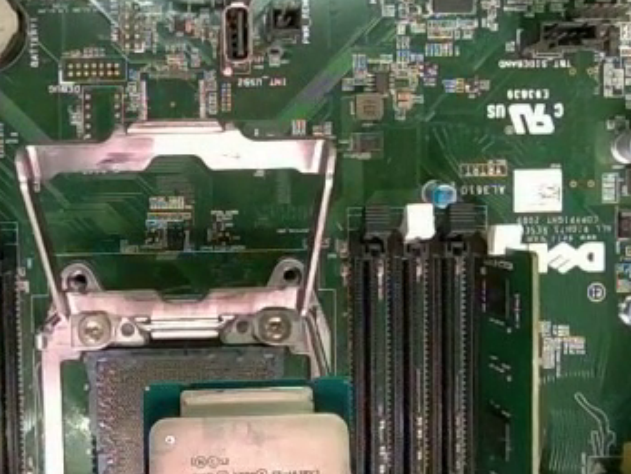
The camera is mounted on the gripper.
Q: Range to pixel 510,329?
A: 17.9 centimetres.
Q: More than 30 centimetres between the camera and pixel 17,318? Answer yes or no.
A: No.
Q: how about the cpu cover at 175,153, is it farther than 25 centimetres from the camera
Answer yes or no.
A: No.
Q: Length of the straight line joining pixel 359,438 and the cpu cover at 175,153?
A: 8.9 centimetres.
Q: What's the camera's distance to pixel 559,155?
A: 20.1 centimetres.
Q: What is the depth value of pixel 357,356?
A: 19.3 centimetres.
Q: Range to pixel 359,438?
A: 19.4 centimetres.
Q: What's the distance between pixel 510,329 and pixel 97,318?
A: 10.1 centimetres.
